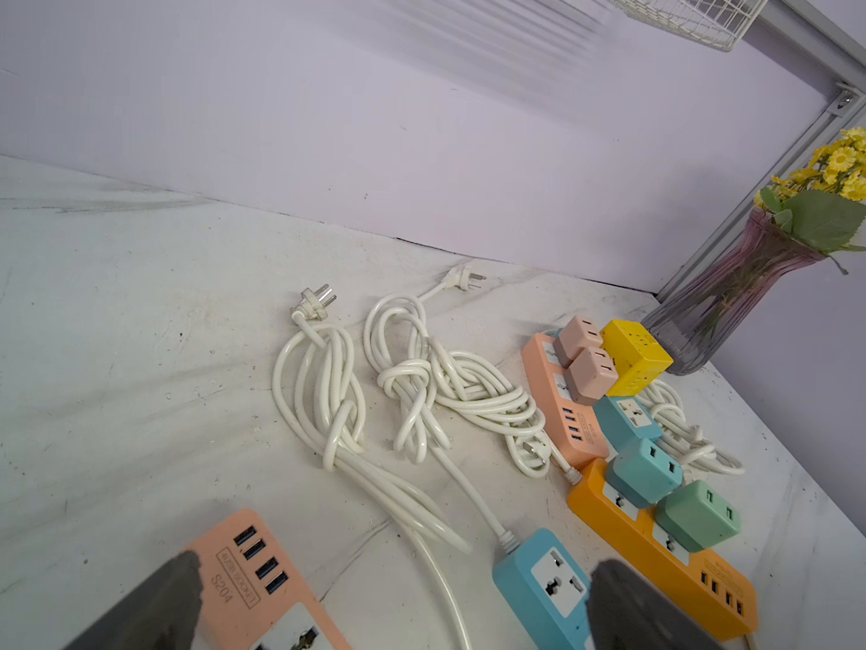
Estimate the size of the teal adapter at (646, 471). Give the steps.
Real size: about 5.1 cm
Edges: (624, 496), (665, 452)
Apparent size = sqrt((665 - 624)^2 + (496 - 452)^2) = 60 px
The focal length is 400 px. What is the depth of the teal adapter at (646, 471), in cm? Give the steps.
Depth = focal length * real size / apparent size = 400 * 5.1 / 60 = 34.0 cm
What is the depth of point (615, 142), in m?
0.558
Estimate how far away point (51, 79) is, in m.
0.380
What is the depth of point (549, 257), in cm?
68.0
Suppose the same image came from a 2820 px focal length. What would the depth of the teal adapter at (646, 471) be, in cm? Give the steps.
Depth = focal length * real size / apparent size = 2820 * 5.1 / 60 = 239.7 cm
